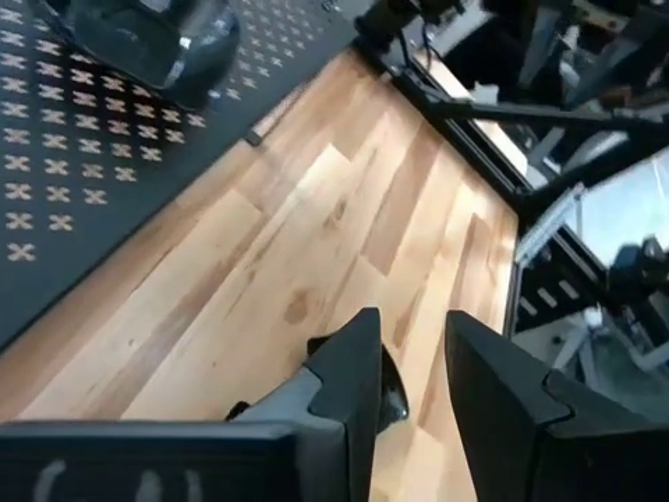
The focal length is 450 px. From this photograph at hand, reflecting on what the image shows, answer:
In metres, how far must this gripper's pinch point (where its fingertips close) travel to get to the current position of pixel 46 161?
0.151

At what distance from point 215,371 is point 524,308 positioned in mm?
687

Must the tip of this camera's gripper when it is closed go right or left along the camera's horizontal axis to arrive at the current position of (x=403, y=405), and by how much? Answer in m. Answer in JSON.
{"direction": "right", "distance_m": 0.039}

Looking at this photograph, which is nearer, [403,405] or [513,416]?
[513,416]

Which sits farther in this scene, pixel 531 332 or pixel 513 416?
pixel 531 332

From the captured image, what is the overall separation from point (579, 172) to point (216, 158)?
597 mm

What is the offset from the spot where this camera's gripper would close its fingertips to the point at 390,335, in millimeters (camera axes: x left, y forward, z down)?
(-36, 339, 64)

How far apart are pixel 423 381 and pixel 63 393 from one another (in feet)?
0.989

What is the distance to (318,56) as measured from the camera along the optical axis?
0.304m

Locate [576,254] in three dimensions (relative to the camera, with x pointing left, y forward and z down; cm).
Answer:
(-43.3, 76.6, 0.6)

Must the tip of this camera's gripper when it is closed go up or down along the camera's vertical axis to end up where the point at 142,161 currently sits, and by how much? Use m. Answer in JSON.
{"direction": "up", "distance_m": 0.057}

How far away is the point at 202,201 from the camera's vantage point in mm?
388

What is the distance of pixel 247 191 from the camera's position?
1.376 feet

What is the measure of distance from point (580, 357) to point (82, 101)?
9.009 ft

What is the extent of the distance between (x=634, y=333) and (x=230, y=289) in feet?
7.057

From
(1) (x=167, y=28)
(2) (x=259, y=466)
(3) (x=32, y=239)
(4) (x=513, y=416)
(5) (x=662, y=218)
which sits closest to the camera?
(2) (x=259, y=466)

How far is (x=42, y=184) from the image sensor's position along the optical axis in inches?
6.66

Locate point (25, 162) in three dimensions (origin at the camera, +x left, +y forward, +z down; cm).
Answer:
(10.8, 16.9, -3.1)

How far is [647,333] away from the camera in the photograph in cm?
181.1

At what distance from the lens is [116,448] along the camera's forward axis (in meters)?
0.036

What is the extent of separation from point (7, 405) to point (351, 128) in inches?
16.66

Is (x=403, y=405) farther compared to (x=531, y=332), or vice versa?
(x=531, y=332)

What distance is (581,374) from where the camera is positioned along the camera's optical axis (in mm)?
2382

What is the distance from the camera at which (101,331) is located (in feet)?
0.994

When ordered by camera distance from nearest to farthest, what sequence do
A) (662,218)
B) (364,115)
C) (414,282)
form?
(414,282), (364,115), (662,218)

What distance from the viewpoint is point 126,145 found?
0.639 feet

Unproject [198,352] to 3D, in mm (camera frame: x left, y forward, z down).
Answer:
(96, 332, 72)
